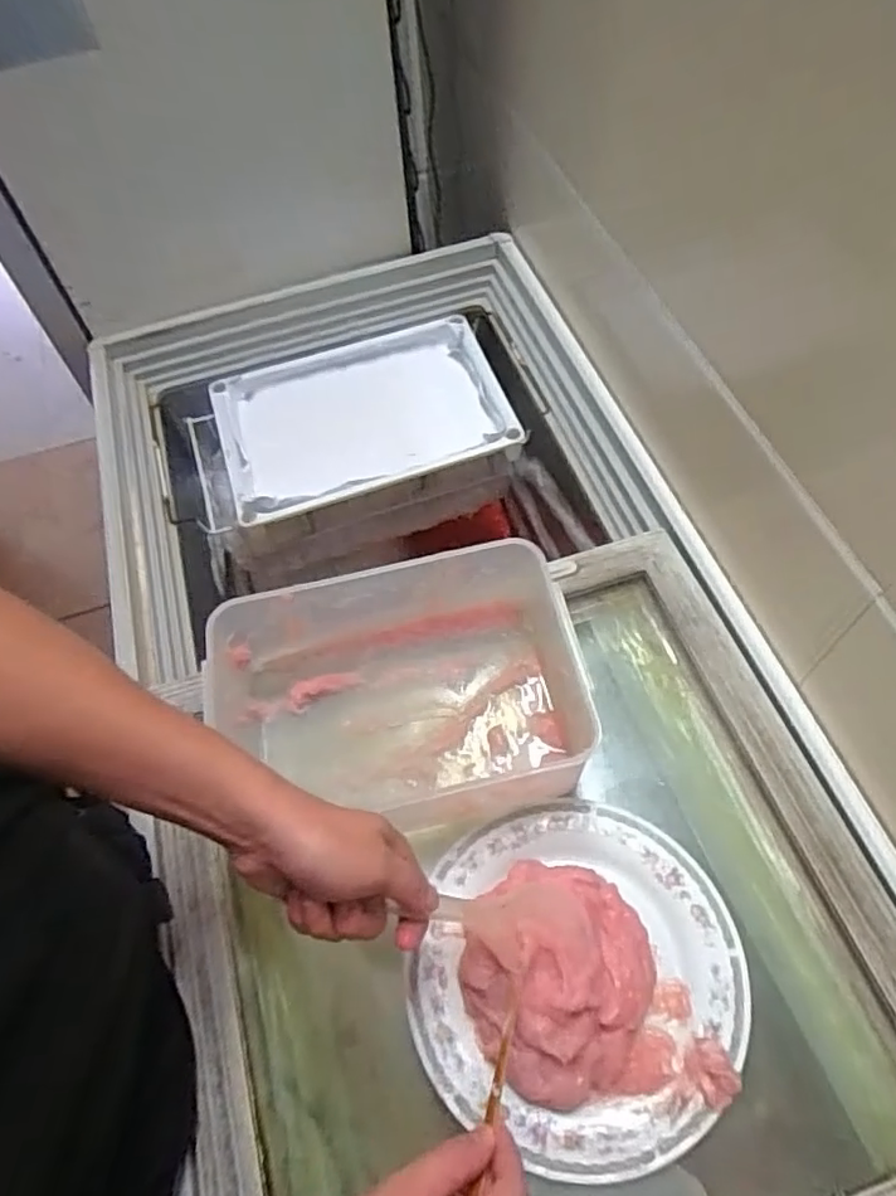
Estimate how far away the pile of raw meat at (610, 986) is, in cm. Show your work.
Opposite edges: (528, 860), (686, 1100)
Actual span ≈ 20.3 cm
Span in the image = √((686 − 528)² + (1100 − 860)²) = 287 px
Focal length ≈ 720 px
Depth = focal length × actual span ÷ span in the image = 720 × 20.3 ÷ 287 = 50.9 cm
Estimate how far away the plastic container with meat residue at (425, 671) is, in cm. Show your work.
Opposite edges: (208, 724), (577, 644)
Actual span ≈ 33.0 cm
Span in the image = √((577 − 208)² + (724 − 644)²) = 378 px
Depth = focal length × actual span ÷ span in the image = 720 × 33.0 ÷ 378 = 62.9 cm
